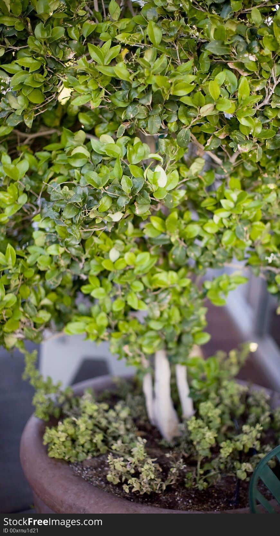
Question: Please report the distance between the lens and the stem at (164,398). (in meters) A rough figure will do.
Answer: 1.4 m.

Question: For a 0.058 m opening, is the stem at (164,398) narrow enough? (yes/no)
Answer: Yes.

